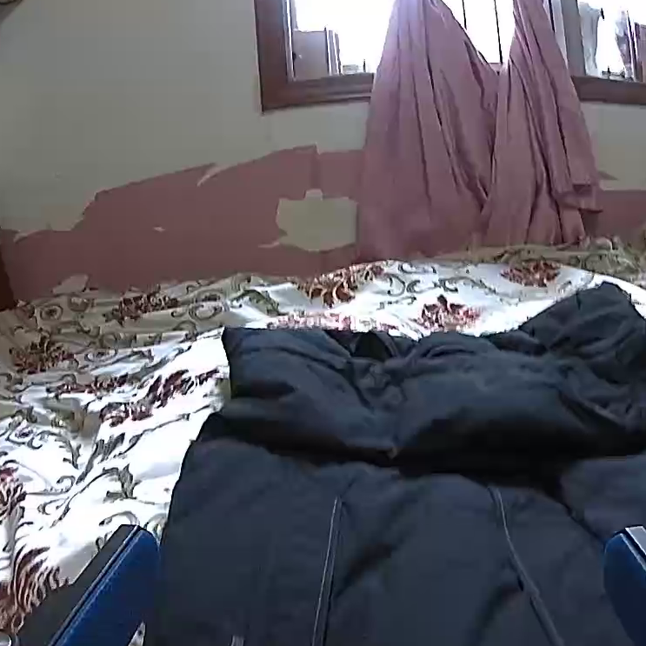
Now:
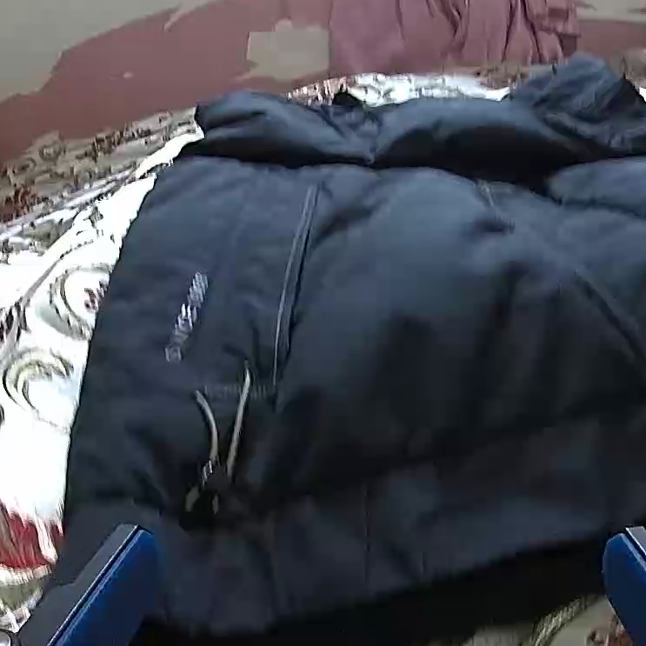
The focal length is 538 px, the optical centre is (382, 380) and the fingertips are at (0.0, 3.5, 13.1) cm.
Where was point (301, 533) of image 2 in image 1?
out of view
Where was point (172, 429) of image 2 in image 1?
out of view
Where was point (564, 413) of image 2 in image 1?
out of view
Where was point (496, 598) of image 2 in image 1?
out of view
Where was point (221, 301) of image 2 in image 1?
out of view
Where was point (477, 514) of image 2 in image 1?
out of view
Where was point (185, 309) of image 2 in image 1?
out of view
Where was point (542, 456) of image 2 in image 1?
out of view
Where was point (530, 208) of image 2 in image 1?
[541, 532]
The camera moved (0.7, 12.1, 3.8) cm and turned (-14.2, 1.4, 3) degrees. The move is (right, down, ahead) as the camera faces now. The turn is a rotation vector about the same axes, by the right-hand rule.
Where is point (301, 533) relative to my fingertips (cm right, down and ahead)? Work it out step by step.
In image 1: out of view, so can't triangulate
Depth by eye ≈ 15.2 cm
Right of the camera ≈ -2.4 cm
Down from the camera ≈ 4.5 cm
From the fingertips = (right, down, depth) - fingertips = (-2.4, 4.5, 15.2) - (0.0, 3.5, 13.1) = (-2.4, 1.0, 2.1) cm
Between the fingers? no
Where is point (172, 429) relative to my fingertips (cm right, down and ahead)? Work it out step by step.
In image 1: out of view, so can't triangulate
Depth by eye ≈ 16.9 cm
Right of the camera ≈ -7.0 cm
Down from the camera ≈ 1.6 cm
From the fingertips = (right, down, depth) - fingertips = (-7.0, 1.6, 16.9) - (0.0, 3.5, 13.1) = (-7.0, -1.9, 3.8) cm
Between the fingers? no
